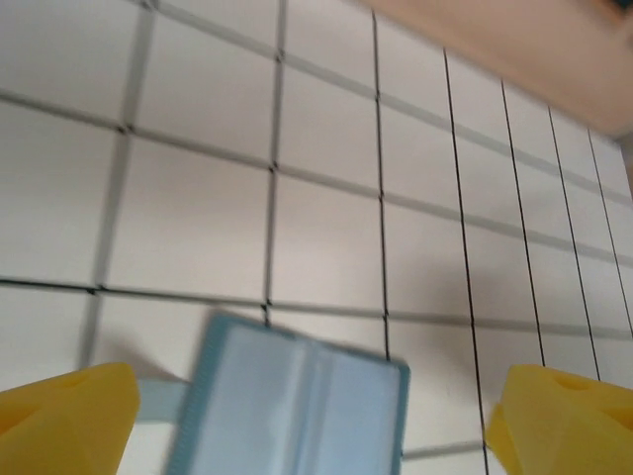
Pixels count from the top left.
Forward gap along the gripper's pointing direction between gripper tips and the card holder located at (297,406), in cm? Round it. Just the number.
10

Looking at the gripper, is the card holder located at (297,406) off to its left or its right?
left

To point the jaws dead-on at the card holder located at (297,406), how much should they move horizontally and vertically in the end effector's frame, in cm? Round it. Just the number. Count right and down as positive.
[-1, 13]

